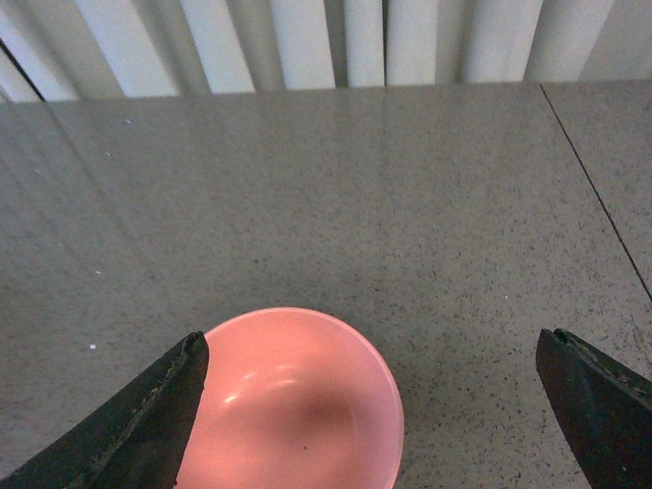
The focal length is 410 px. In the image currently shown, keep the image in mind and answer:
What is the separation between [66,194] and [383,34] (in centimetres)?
41.3

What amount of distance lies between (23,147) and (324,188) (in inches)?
16.03

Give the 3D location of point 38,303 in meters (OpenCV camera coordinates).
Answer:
(-0.251, 0.047, 0.349)

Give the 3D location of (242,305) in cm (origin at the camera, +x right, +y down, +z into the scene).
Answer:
(-6.8, 4.5, 32.8)

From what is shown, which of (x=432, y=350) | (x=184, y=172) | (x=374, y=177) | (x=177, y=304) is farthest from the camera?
(x=184, y=172)

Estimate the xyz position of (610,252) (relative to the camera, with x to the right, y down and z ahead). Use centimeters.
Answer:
(23.2, 0.2, 32.9)

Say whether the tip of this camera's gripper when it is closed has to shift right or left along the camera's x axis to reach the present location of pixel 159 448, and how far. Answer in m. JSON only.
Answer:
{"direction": "left", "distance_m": 0.040}

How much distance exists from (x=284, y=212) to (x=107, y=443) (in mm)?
337

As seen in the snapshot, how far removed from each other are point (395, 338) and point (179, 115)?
0.414 metres

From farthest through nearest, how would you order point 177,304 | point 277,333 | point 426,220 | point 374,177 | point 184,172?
point 184,172 → point 374,177 → point 426,220 → point 177,304 → point 277,333

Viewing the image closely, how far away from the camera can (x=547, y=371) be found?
0.314 ft

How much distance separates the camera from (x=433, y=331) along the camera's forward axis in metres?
0.298

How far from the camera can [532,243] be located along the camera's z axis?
1.120 feet

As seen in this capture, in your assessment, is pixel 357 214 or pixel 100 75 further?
pixel 100 75

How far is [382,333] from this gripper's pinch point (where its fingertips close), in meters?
0.207

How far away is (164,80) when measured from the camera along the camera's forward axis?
21.62 inches

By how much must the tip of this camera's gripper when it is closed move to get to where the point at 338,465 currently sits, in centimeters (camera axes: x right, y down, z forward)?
(-0.1, 10.8, 14.4)

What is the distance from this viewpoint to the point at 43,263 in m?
0.381

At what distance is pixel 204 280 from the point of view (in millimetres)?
348

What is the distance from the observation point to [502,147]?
427 millimetres

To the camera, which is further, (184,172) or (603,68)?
(603,68)

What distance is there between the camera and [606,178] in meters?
0.383

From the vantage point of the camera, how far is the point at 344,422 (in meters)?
0.258

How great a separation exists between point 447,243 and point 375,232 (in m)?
0.064

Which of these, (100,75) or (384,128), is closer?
(384,128)

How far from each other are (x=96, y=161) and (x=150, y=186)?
100 mm

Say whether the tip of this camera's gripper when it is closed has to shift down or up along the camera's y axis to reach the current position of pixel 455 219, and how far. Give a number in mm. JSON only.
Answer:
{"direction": "up", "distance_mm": 50}
